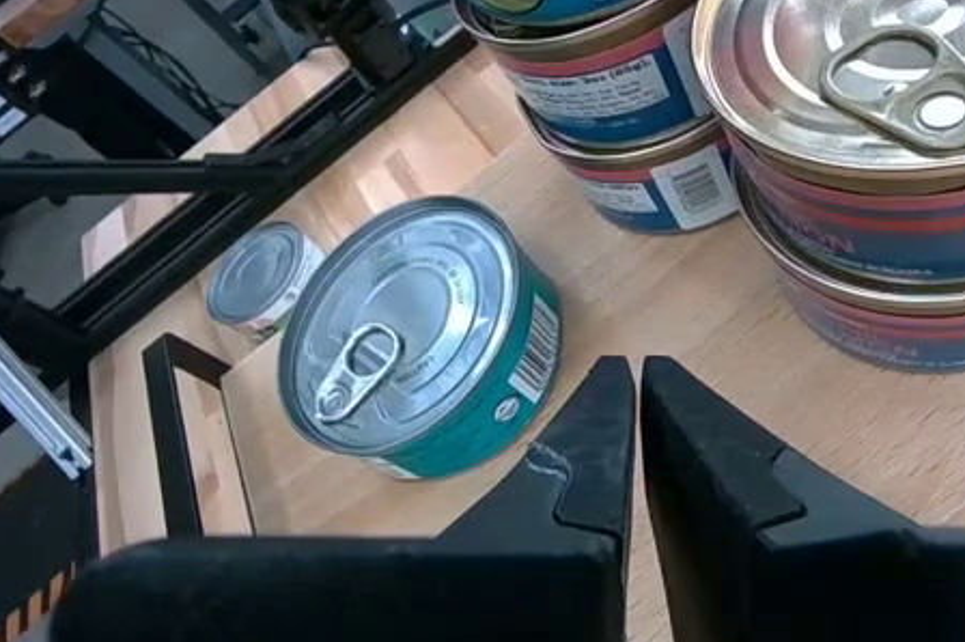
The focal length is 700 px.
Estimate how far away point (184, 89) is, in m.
1.530
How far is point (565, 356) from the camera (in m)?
0.217
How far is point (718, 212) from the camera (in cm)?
21.7
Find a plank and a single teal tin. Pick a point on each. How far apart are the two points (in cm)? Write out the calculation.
Plank: pixel (757, 386), depth: about 18.9 cm
Single teal tin: pixel (414, 330), depth: about 20.6 cm
Offset in the image plane: about 9.7 cm
Depth offset = 20.6 - 18.9 = 1.7 cm
Total distance = sqrt(offset in the image plane^2 + depth offset^2) = sqrt(9.7^2 + 1.7^2) = 9.8 cm
